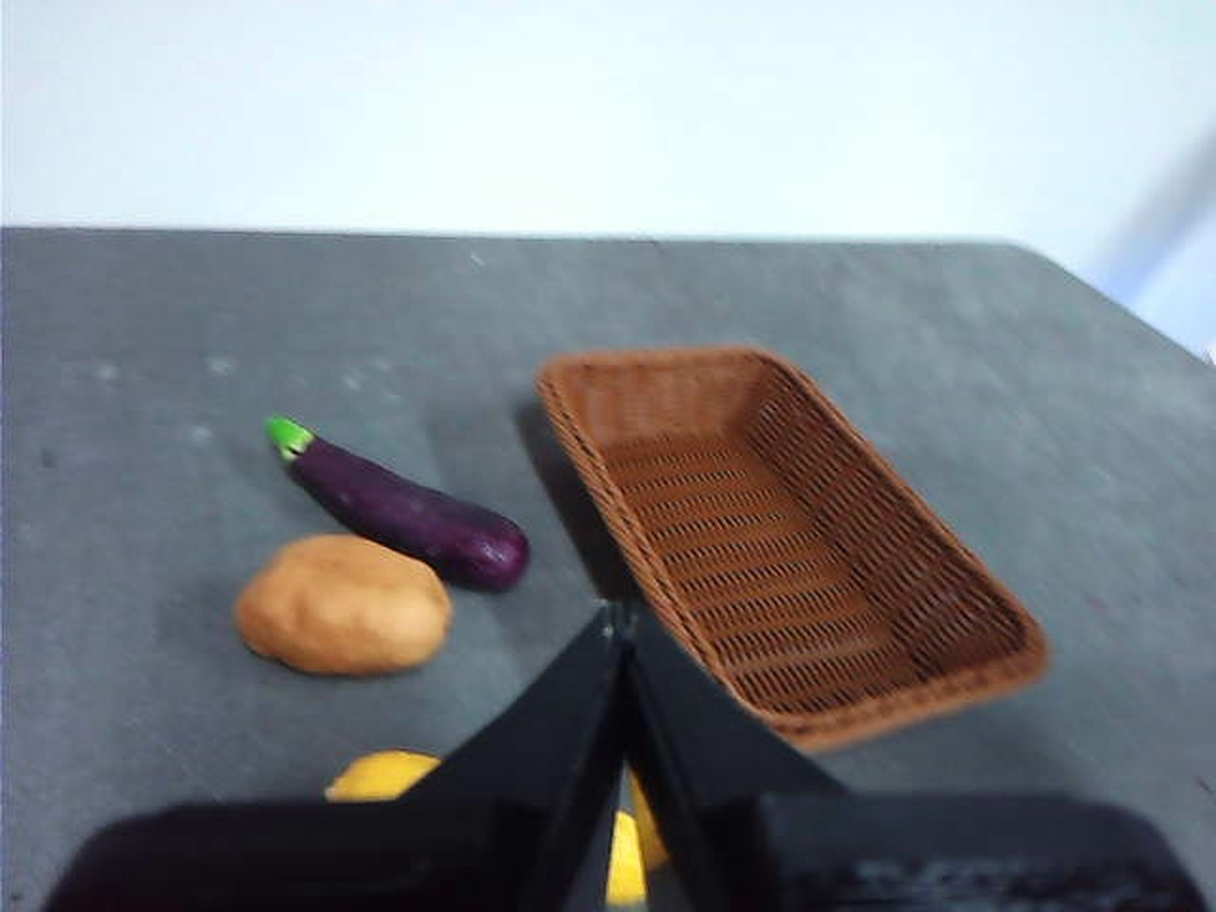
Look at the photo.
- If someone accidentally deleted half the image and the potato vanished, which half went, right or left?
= left
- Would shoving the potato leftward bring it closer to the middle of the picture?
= no
